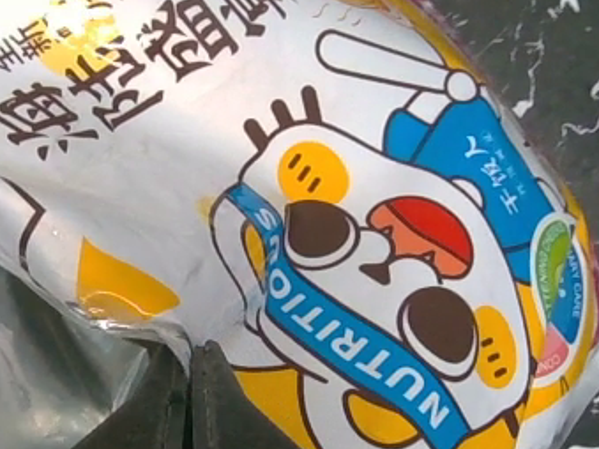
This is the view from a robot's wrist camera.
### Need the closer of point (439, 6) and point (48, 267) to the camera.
Point (48, 267)

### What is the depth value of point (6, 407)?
About 7.1 in

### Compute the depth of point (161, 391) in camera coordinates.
About 4.3 in

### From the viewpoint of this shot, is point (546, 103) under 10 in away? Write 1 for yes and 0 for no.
0

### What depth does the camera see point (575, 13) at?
About 15.8 in

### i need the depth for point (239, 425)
About 3.7 in

